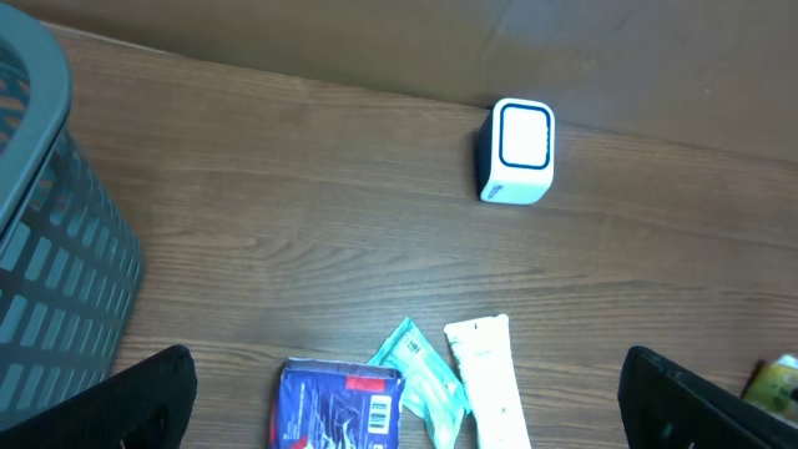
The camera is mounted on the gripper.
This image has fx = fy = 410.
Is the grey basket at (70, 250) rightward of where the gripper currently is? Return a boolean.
False
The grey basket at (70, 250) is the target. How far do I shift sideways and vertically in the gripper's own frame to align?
Left: 9.3in and down: 2.7in
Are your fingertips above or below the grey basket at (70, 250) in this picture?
Below
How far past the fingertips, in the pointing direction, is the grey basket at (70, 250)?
About 7.0in
